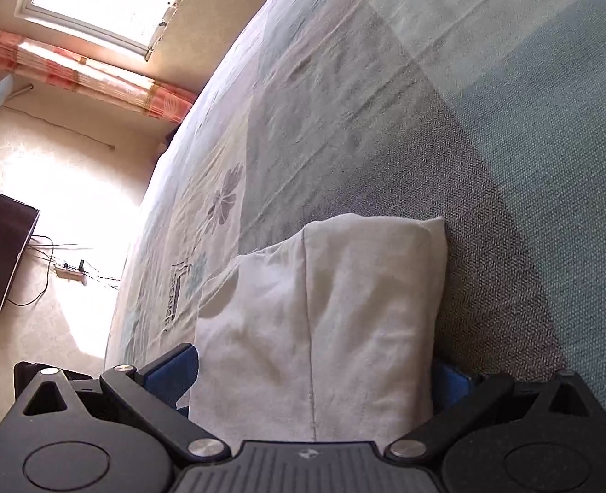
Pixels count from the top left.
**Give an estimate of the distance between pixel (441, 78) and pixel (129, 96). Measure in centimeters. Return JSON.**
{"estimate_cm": 275.7}

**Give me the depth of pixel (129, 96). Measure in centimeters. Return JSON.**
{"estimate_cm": 226.7}

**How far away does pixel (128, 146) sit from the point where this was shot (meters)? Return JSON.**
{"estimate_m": 2.549}

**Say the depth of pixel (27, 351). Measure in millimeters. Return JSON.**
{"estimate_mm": 1398}

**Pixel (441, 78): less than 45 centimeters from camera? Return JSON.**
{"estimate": true}

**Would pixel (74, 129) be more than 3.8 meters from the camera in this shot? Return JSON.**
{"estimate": false}

